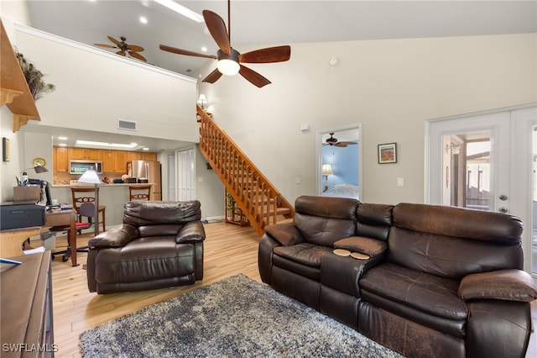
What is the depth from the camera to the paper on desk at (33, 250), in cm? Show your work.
Edge pixels: (23, 253), (45, 248)
Physical span parallel to the image plane: about 25.7 cm
Span in the image = sqrt((45 - 23)^2 + (253 - 248)^2) = 23 px
Focal length: about 230 px
Distance from the camera = focal length * physical span / span in the image = 230 * 25.7 / 23 = 257.0 cm
